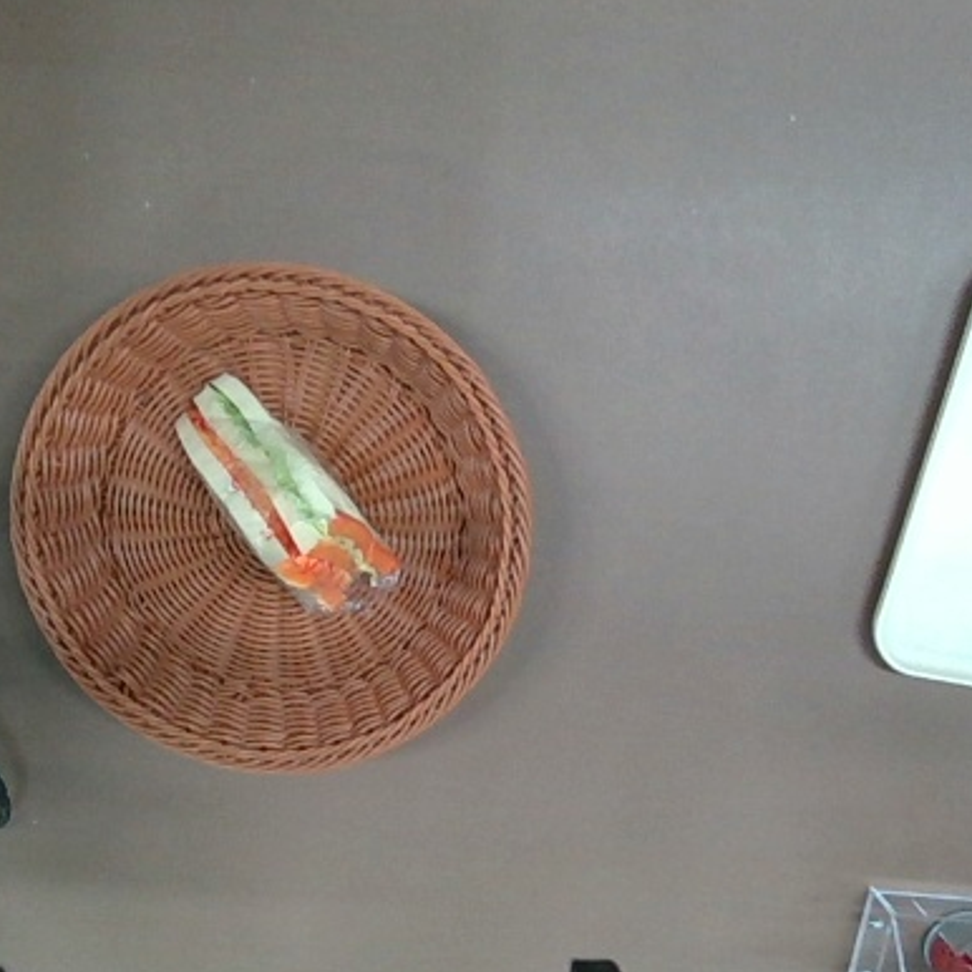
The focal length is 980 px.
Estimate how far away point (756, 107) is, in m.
0.549
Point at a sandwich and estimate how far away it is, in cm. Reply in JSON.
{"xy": [283, 492], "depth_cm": 49.4}
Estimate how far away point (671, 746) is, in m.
0.648
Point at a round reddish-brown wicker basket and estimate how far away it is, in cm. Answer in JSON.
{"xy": [147, 630], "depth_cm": 60.3}
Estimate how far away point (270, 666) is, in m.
0.613
